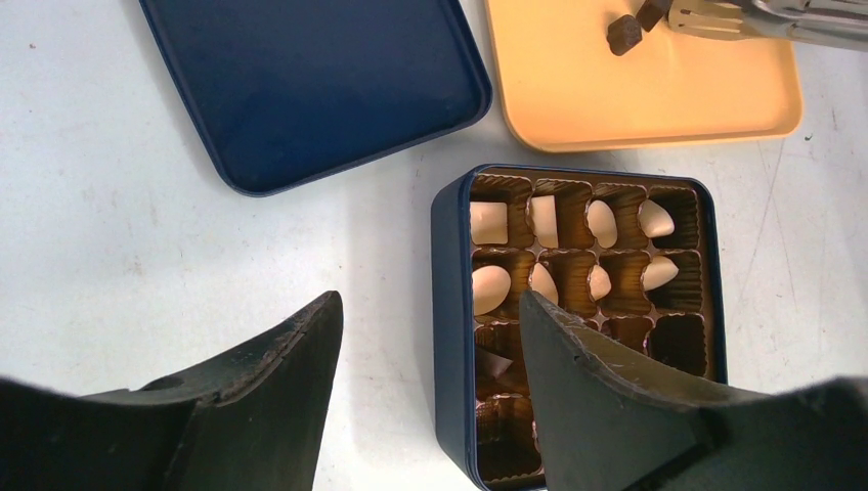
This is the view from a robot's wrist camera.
**Would moving the gripper 20 inches in its pointing direction leave it still before the orange tray at (694, 89)? Return JSON.**
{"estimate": false}

**The orange tray at (694, 89) sits on which side of the fingers, left or right? Return JSON.**
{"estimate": "right"}

